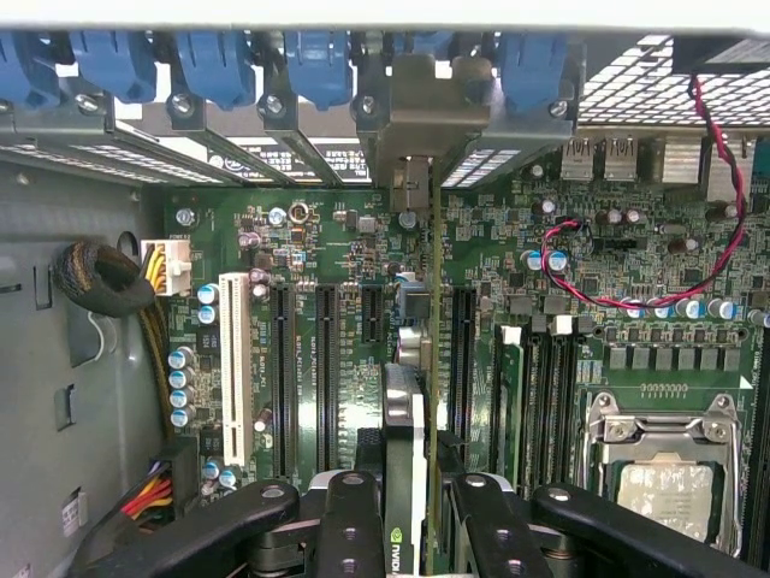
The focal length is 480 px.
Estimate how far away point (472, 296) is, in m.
0.214
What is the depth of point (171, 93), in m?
0.101
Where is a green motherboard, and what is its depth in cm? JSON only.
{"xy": [300, 240], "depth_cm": 21.5}
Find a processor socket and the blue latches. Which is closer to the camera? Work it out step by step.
Processor socket: at (662, 470), depth ≈ 21.8 cm
Blue latches: at (319, 62), depth ≈ 8.9 cm
Comparison: 8.9 < 21.8
Answer: blue latches
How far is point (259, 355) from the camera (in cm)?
21.9
